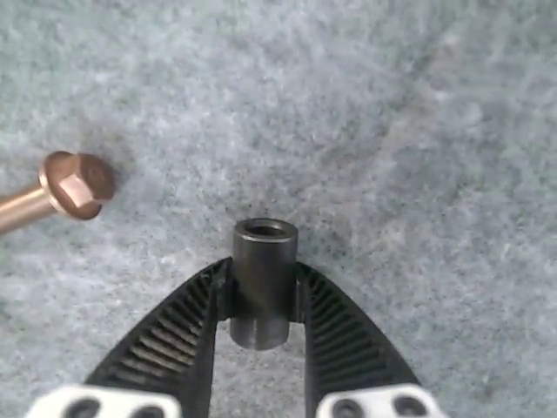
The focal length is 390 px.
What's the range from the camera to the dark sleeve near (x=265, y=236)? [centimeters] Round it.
11
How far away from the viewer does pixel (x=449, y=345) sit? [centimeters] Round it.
13
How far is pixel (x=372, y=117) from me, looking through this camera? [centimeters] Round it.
11
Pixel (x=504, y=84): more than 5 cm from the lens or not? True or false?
True
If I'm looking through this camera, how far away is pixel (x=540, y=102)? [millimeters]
111
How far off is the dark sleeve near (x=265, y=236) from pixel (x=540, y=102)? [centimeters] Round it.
9
